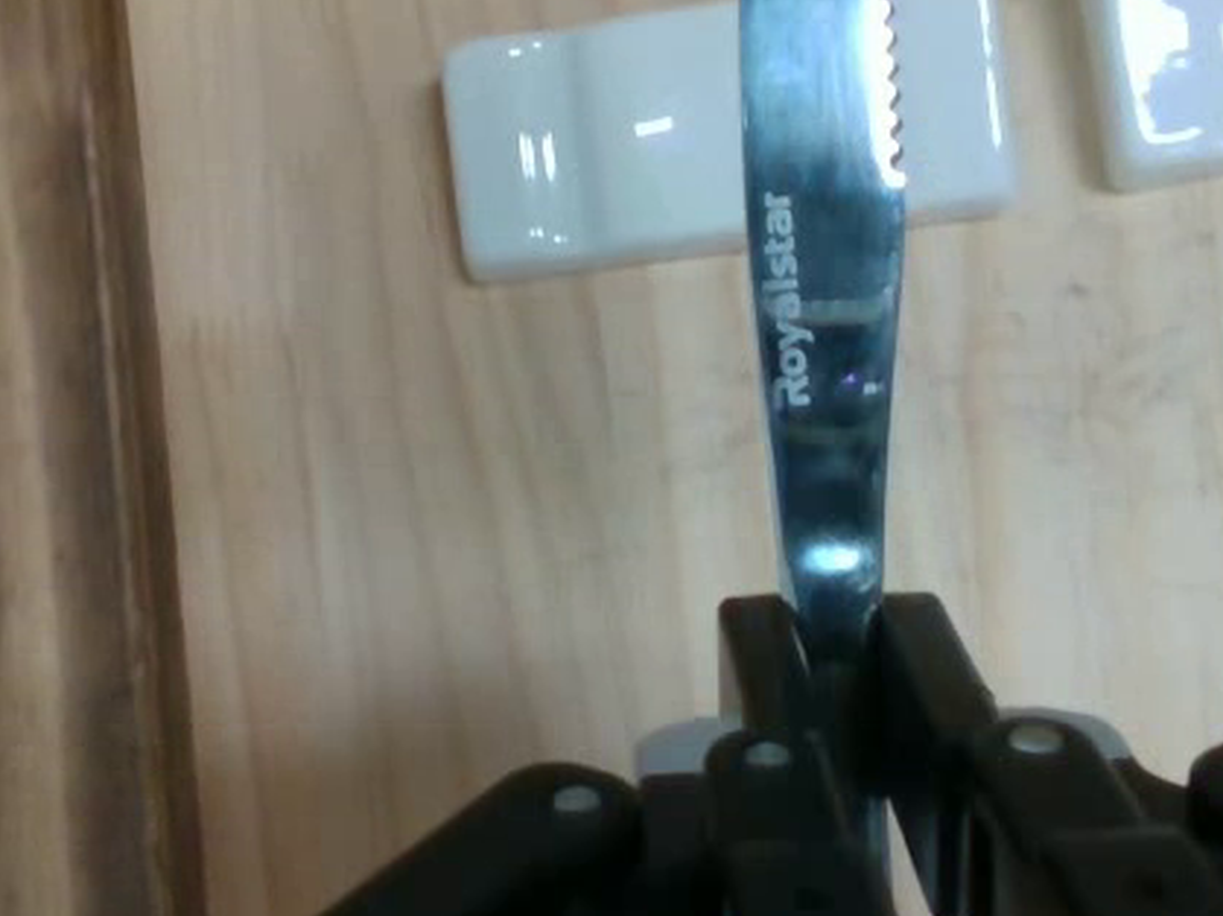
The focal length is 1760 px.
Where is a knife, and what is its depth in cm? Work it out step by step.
Position in the image: (824, 176)
Endpoints: (748, 227), (902, 219)
Size in pixels = sqrt((902 - 748)^2 + (227 - 219)^2) = 154 px
Physical size ≈ 1.6 cm
Depth = focal length * physical size / size in pixels = 1760 * 1.6 / 154 = 18.3 cm
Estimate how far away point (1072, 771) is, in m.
0.14
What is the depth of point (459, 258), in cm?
34.7
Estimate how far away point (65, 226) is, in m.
0.25
